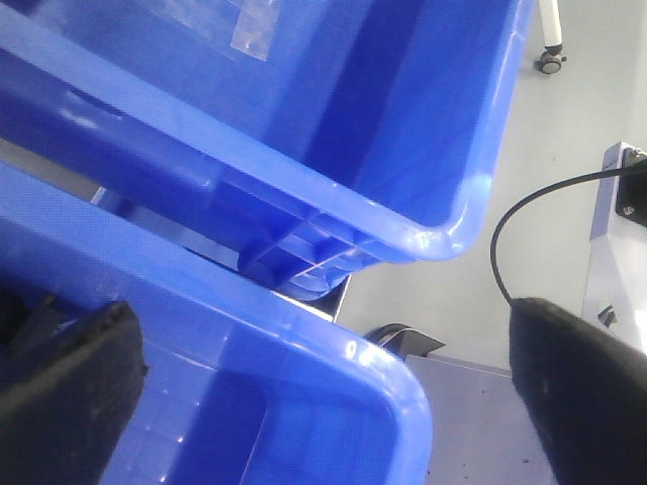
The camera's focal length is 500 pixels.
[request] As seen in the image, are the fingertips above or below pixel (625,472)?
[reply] Above.
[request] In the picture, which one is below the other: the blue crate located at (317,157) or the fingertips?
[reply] The fingertips.
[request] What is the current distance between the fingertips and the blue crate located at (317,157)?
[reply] Around 29.0 centimeters.
